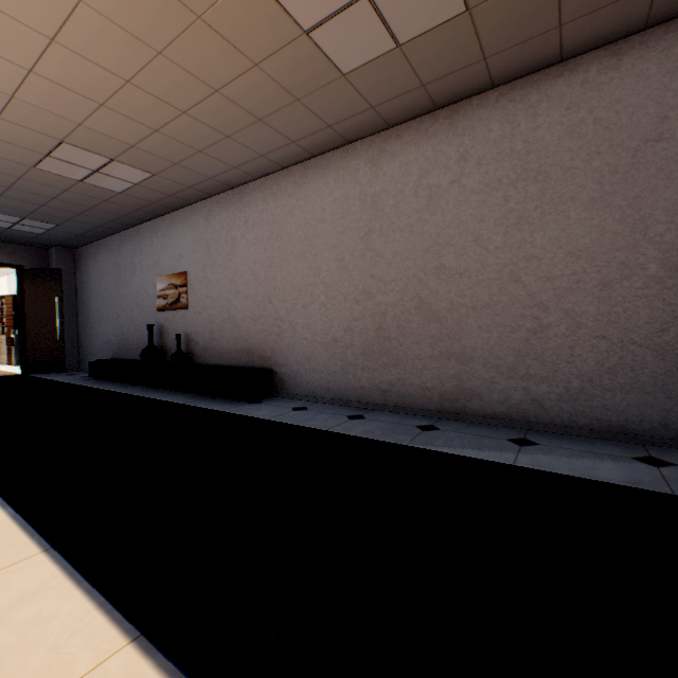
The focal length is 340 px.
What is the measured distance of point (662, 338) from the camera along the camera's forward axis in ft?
8.03

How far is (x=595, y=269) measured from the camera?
265cm

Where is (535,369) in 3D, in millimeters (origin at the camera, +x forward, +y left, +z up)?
(2900, -1681, -258)

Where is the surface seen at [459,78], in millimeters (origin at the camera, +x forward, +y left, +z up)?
(2881, -1022, 2210)

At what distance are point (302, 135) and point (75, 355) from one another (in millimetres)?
8118

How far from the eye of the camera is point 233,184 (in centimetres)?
486

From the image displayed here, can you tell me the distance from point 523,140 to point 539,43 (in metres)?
0.63

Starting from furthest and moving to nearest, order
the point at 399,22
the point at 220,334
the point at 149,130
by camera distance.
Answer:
the point at 220,334
the point at 149,130
the point at 399,22

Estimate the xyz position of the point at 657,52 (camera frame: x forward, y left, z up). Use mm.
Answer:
(2412, -2265, 2039)

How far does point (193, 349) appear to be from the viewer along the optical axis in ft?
18.7

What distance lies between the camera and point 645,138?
8.07 ft

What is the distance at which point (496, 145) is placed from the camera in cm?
301

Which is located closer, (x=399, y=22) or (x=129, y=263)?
(x=399, y=22)

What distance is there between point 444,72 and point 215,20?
1.78 metres

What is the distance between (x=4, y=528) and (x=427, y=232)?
3.61 metres

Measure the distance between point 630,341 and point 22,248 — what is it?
11.1m

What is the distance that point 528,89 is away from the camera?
286 centimetres

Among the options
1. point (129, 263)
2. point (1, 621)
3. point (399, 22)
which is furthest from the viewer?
point (129, 263)

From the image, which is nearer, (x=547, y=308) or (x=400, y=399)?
(x=547, y=308)

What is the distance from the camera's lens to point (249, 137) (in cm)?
368

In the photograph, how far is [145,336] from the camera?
657 cm

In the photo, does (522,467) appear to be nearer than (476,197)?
Yes

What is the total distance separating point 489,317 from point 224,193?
4222 mm
